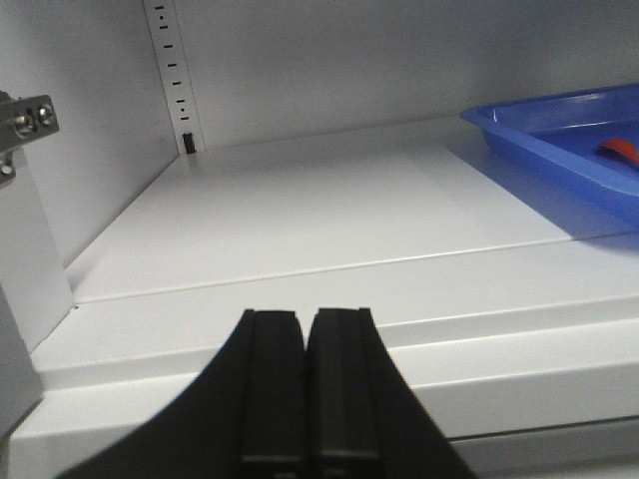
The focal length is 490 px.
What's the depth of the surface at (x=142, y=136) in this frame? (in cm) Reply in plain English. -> Approximately 45.8 cm.
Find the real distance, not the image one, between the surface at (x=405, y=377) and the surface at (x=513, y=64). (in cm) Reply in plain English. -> Just about 48.8 cm.
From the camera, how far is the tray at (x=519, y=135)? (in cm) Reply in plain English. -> It's about 32.4 cm away.
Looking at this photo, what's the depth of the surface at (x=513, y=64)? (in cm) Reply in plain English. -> Approximately 55.9 cm.
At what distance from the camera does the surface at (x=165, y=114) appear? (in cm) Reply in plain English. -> About 53.9 cm from the camera.
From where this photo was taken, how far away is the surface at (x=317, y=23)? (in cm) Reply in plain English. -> It's roughly 53.7 cm from the lens.
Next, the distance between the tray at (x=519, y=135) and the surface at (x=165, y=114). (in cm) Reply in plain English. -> Looks like 37.0 cm.
